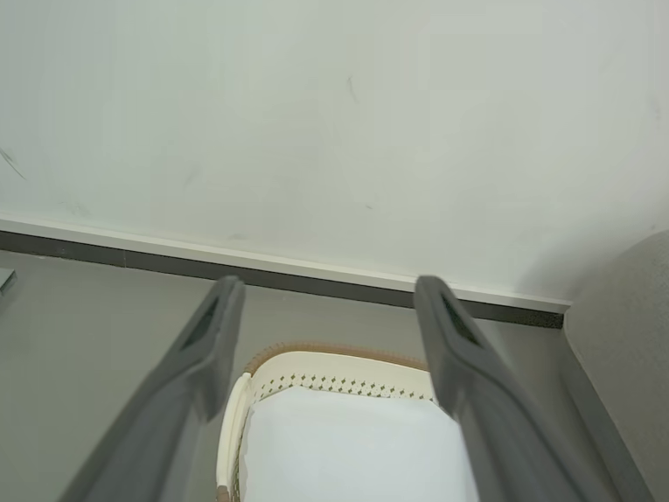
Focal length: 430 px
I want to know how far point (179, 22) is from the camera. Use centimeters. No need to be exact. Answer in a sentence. From the lens, point (179, 22) is about 51 cm away.
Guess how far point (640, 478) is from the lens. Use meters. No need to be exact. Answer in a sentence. In camera coordinates, point (640, 478) has a depth of 0.52 m.
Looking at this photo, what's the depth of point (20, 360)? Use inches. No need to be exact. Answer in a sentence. From the lens, point (20, 360) is about 22 in away.
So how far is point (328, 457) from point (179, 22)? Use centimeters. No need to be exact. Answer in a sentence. As the crow flies, point (328, 457) to point (179, 22) is 54 cm.
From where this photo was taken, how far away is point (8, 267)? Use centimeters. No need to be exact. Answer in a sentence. The estimated depth of point (8, 267) from the camera is 66 cm.
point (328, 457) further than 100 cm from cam No.
